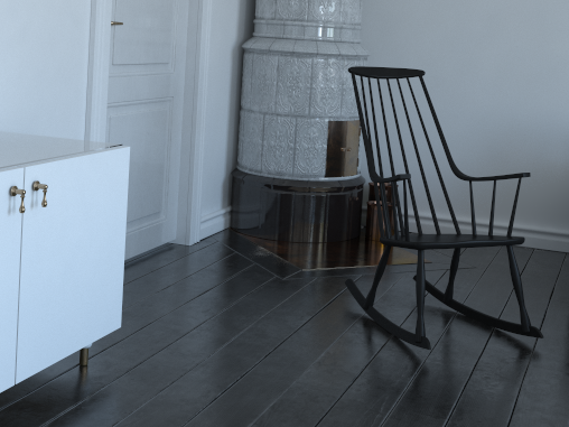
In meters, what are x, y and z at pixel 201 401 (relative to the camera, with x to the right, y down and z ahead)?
(-0.25, 0.57, 3.11)

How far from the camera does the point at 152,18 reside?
15.1 ft

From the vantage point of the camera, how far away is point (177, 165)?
507 centimetres

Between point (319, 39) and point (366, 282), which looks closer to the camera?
point (366, 282)

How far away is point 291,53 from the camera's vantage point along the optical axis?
5203mm

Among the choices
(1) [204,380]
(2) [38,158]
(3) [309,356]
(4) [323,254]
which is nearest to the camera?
(1) [204,380]

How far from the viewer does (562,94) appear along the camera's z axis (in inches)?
214

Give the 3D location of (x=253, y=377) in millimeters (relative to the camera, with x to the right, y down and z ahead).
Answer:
(-102, 534, 3347)

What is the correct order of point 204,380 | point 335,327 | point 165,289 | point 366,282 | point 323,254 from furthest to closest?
point 323,254, point 366,282, point 165,289, point 335,327, point 204,380

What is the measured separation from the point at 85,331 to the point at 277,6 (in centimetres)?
264

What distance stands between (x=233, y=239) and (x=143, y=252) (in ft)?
1.97

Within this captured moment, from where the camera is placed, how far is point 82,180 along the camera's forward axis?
118 inches

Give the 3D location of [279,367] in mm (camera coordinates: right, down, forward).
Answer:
(-17, 518, 3455)

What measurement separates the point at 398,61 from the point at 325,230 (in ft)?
3.67

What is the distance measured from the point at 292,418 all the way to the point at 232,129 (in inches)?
109

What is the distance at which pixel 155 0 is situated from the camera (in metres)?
4.59

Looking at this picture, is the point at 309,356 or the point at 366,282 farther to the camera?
the point at 366,282

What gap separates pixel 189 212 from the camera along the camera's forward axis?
16.8 feet

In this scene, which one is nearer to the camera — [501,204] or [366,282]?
[366,282]

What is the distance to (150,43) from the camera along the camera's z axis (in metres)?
4.61

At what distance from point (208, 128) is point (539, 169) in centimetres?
187

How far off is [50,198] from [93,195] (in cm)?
24

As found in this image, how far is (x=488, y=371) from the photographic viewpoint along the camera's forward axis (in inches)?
140
